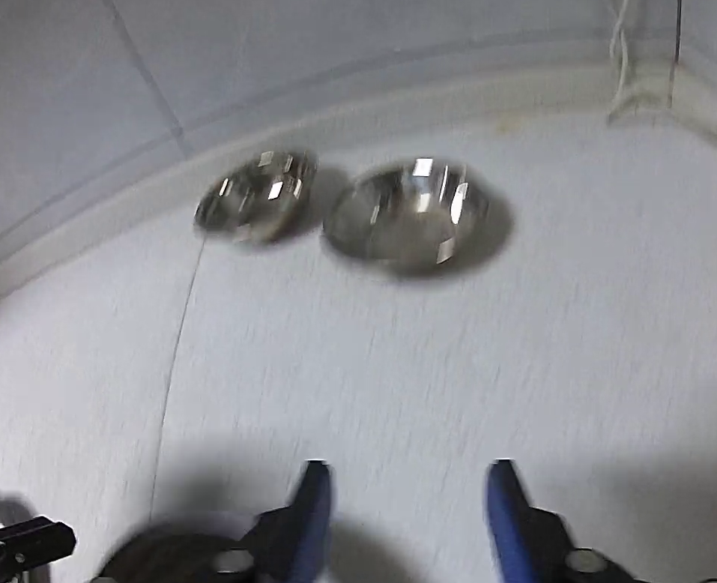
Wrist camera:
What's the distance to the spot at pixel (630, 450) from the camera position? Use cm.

Around 23.1 cm.

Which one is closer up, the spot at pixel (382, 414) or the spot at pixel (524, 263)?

The nearer one is the spot at pixel (382, 414).

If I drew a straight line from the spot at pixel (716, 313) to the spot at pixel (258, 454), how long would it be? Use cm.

Approximately 35.7 cm.

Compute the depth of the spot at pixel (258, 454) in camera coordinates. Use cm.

Its depth is about 30.3 cm.

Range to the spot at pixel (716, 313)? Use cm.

Close to 26.8 cm.

